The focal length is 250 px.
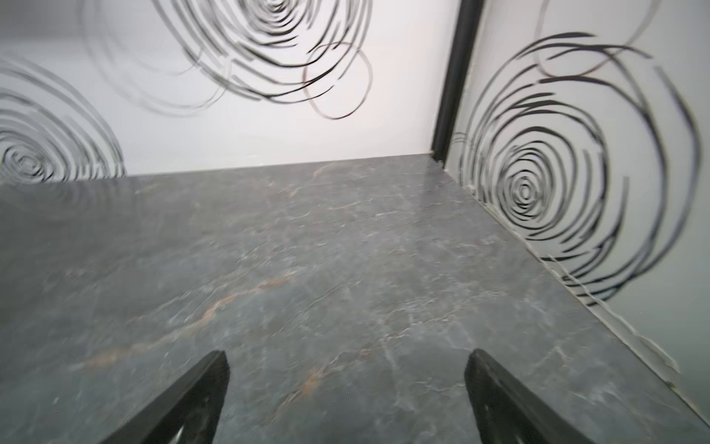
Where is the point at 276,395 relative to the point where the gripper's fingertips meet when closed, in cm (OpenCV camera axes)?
(-5.1, 6.4, 7.9)

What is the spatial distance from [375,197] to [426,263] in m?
0.138

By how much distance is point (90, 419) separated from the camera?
163mm

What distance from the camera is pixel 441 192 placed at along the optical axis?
386mm

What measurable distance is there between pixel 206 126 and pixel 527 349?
0.539 meters

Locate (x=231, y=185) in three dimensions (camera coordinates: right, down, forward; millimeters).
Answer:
(-189, -53, 403)

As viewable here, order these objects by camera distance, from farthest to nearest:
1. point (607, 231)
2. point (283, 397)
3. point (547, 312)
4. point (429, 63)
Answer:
point (429, 63)
point (607, 231)
point (547, 312)
point (283, 397)

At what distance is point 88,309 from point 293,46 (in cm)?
41.8

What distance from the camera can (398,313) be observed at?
0.224 metres

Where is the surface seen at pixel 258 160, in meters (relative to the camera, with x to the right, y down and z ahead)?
(-0.177, -0.112, 0.494)

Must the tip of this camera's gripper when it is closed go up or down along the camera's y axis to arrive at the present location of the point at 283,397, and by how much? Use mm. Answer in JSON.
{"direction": "down", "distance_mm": 64}

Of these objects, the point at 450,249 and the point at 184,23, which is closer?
the point at 450,249

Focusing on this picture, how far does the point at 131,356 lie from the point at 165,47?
16.37 inches

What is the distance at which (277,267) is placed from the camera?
267 mm

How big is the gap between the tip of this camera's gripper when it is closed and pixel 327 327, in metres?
0.125

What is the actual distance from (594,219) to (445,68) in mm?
337

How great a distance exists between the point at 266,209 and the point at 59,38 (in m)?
0.385

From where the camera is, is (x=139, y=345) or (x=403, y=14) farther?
(x=403, y=14)

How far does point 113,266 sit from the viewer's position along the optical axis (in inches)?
10.52

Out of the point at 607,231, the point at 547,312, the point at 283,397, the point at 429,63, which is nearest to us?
the point at 283,397

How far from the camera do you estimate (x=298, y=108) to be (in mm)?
460

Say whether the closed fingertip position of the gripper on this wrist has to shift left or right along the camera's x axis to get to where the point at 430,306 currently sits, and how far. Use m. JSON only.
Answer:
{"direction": "right", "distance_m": 0.076}

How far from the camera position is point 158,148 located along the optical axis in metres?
0.457

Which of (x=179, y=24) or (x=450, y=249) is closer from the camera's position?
(x=450, y=249)

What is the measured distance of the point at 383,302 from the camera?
23.4 centimetres

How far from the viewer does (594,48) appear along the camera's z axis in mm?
256

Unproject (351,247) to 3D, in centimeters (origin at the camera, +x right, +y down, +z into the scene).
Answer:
(0.4, 2.9, 29.1)
